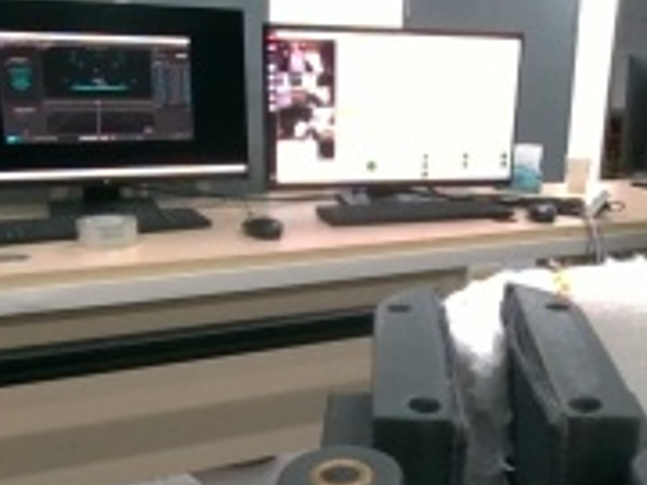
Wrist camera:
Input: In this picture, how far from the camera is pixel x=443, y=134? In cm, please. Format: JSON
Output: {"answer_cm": 184.3}
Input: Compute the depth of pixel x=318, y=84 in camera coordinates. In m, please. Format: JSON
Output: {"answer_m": 1.740}
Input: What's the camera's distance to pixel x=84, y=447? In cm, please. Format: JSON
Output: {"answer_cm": 136.6}
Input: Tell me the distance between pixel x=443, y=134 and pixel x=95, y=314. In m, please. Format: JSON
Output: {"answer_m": 0.931}
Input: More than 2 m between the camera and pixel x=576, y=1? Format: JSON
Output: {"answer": true}
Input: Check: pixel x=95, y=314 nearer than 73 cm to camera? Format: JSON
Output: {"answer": false}
